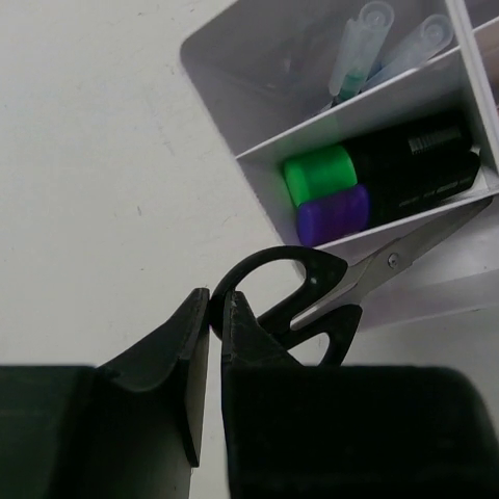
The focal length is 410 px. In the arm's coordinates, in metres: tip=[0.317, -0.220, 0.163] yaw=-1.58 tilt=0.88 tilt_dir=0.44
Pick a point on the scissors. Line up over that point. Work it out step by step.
Scissors: at (325, 307)
Spot straight below the gripper: (330, 255)
Gap right in the image ≈ 0.027 m
Gap up in the image ≈ -0.010 m
Image right, in the arm's axes = (cos(yaw), sin(yaw)) = (cos(-1.58), sin(-1.58)) = (-0.009, -1.000)
Image up, in the arm's axes = (-sin(yaw), cos(yaw)) = (1.000, -0.009)
Move = gap right · image right + gap up · image up = 0.027 · (-0.009, -1.000) + (-0.010) · (1.000, -0.009) = (-0.010, -0.027) m
Target = tip + move = (0.317, -0.220) + (-0.010, -0.027) = (0.307, -0.247) m
Distance to move = √((-0.010)² + (-0.027)²) = 0.029 m
Lined up before moving (within 0.02 m)? 0.029 ≥ 0.02, so no
